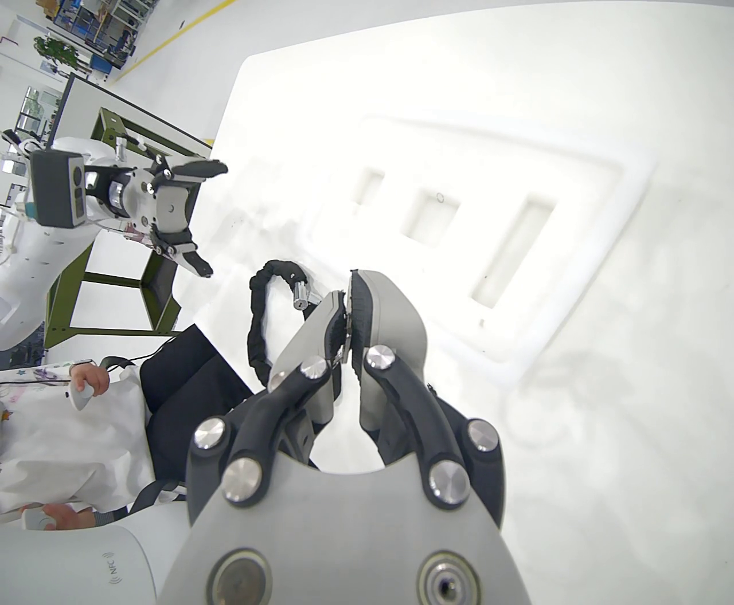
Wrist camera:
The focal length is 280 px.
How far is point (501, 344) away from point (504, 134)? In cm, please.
Just about 18.2 cm.
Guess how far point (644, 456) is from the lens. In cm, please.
18.6 cm or so.
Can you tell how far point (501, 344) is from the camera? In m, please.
0.222 m.
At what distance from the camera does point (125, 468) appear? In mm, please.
653 mm from the camera.
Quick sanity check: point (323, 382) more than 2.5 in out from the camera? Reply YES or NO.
YES
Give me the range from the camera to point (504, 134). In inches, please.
About 9.0 in.
